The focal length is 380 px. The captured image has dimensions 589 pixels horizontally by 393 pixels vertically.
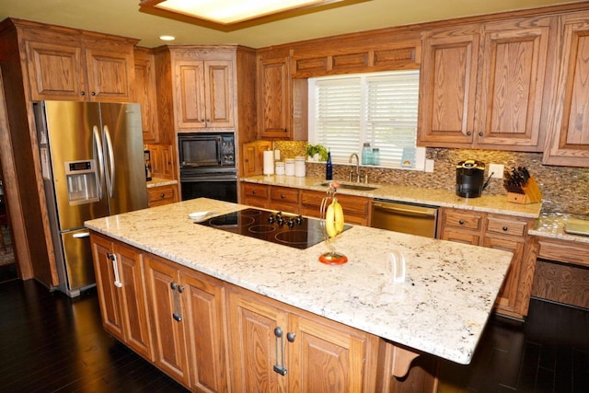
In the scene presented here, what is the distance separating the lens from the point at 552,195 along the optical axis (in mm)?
3234

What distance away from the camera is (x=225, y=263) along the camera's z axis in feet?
5.83

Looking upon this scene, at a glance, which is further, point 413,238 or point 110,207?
point 110,207

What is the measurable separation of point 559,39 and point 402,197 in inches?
64.3

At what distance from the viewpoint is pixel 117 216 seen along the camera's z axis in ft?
8.77

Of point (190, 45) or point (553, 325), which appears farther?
point (190, 45)

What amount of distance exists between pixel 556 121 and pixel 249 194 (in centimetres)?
303

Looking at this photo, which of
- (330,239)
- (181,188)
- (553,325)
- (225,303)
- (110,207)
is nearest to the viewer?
(225,303)

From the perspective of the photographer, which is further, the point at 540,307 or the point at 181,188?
the point at 181,188

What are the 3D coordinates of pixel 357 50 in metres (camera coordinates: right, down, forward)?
(0.61, -1.41, 3.66)

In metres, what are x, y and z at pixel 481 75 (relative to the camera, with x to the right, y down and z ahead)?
(1.54, -0.99, 3.11)

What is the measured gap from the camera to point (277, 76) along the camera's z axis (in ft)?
14.1

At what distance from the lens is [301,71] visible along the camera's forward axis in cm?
409

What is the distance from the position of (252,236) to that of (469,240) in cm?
191

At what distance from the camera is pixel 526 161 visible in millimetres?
3311

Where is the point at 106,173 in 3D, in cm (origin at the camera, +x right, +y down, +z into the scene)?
(-173, -21, 349)

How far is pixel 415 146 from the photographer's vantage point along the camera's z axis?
3844mm

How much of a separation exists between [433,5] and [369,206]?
171cm

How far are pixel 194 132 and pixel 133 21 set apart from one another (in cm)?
136

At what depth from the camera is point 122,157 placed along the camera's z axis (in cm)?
360

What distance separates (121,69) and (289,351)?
335cm

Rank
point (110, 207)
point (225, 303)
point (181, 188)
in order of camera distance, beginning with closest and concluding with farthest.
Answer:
1. point (225, 303)
2. point (110, 207)
3. point (181, 188)

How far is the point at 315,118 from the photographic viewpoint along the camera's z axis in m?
4.58
